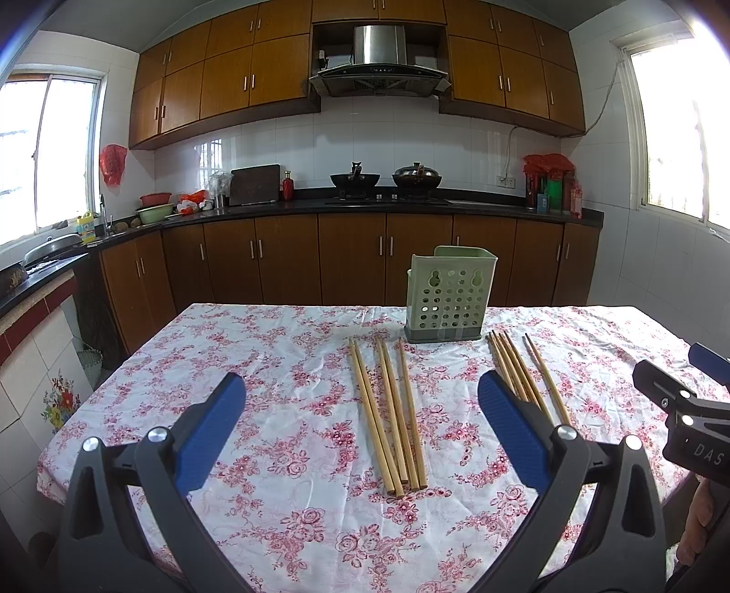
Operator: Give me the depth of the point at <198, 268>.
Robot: 1.60 metres, roughly.
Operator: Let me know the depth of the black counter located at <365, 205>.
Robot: Depth: 1.44 metres.
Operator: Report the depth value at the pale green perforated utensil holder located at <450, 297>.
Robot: The camera is 0.40 metres from the pale green perforated utensil holder located at <450, 297>.
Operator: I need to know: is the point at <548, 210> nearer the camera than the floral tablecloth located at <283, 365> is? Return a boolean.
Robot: False
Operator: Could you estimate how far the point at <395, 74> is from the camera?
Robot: Around 1.26 metres.
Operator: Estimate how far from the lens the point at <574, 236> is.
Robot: I'd estimate 1.42 metres.
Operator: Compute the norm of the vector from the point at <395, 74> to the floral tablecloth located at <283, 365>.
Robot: Best guess: 1.69 metres.
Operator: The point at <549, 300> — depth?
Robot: 1.60 metres, roughly.
